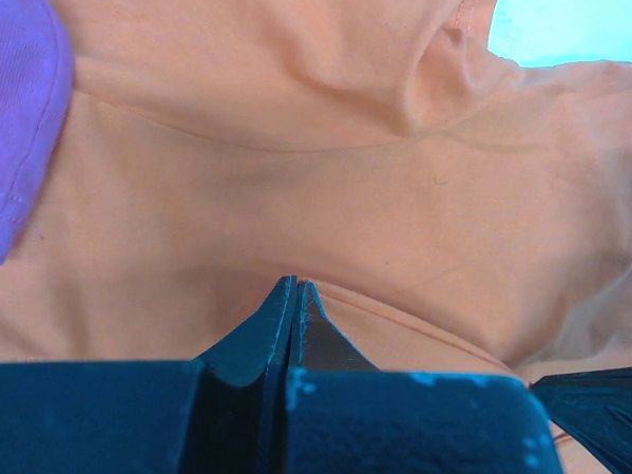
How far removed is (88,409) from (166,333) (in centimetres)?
14.3

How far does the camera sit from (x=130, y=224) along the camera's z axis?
15.3 centimetres

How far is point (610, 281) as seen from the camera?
248mm

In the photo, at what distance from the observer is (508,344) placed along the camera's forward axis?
0.753ft

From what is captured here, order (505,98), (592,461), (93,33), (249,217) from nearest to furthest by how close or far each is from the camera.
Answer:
1. (93,33)
2. (249,217)
3. (505,98)
4. (592,461)

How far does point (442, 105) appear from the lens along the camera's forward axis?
0.181 m

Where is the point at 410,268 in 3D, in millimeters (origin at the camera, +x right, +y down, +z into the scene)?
(45, 15, 198)

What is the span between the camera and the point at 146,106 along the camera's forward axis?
147 millimetres

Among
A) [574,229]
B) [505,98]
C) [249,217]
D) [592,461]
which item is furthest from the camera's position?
[592,461]

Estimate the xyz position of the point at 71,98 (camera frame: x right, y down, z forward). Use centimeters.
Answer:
(-7.9, -4.5, 13.2)

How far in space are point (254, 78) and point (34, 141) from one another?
7.7 centimetres

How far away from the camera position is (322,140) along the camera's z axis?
0.562 feet

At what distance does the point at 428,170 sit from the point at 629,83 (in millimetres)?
129

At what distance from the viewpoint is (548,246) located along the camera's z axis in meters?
0.225

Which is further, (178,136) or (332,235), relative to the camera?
(332,235)

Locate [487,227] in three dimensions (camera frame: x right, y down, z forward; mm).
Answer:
(86, -5, 209)

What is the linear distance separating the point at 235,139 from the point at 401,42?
73 mm

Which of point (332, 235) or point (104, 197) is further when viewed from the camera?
point (332, 235)

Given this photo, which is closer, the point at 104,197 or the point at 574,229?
the point at 104,197

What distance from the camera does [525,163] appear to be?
8.23 inches

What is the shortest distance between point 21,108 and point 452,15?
6.59 inches

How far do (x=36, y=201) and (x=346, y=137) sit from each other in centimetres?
11.8

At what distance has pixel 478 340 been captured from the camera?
22.2 cm
